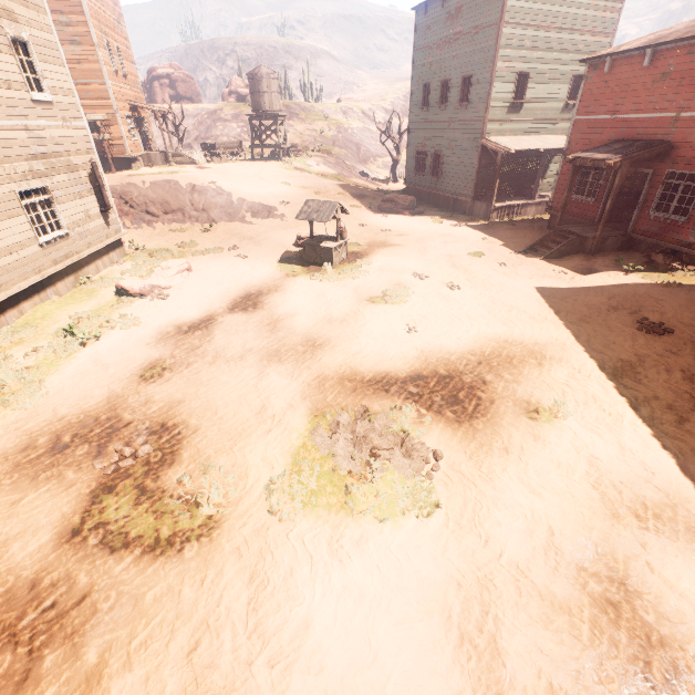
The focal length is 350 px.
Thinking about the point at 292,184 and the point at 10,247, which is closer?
the point at 10,247

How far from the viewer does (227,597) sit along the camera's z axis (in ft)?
14.1

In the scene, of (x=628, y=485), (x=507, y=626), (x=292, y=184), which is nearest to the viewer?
(x=507, y=626)

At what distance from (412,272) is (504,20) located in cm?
1440

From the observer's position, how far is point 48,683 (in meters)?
3.66

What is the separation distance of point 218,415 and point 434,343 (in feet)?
17.6

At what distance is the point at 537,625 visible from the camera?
3986mm

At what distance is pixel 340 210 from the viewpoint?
13.9 meters

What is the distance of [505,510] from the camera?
5164 millimetres

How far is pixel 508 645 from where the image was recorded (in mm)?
3833

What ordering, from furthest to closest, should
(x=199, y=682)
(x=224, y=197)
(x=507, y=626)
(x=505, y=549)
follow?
1. (x=224, y=197)
2. (x=505, y=549)
3. (x=507, y=626)
4. (x=199, y=682)

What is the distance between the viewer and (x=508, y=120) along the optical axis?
19567 millimetres

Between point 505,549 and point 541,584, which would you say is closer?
point 541,584

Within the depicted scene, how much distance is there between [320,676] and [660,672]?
137 inches

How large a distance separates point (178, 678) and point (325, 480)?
2.73 m

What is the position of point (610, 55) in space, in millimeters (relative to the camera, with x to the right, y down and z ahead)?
(10413, -11553, 13928)

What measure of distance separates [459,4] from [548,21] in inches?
186

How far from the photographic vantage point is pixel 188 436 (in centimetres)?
653

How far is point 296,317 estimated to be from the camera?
34.6ft

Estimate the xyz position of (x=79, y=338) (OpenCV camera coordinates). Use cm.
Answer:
(-712, -25, 941)

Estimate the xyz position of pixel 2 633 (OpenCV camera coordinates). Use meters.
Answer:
(-3.89, 3.23, 4.03)

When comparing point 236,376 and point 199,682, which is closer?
point 199,682

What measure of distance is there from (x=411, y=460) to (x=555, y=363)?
4.86 metres
